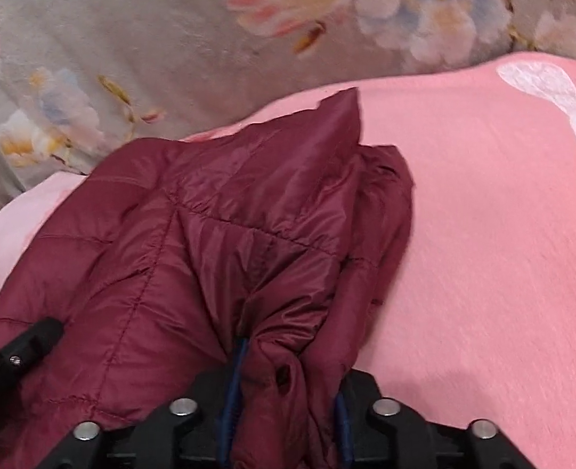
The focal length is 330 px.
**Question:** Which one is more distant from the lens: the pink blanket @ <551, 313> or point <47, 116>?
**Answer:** point <47, 116>

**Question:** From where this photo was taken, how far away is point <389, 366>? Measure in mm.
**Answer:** 147 mm

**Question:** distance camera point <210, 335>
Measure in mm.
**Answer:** 119 mm

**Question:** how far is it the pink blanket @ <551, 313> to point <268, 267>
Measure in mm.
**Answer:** 143 mm

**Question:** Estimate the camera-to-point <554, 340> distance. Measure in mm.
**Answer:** 112 mm

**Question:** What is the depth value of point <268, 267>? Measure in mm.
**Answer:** 119 mm

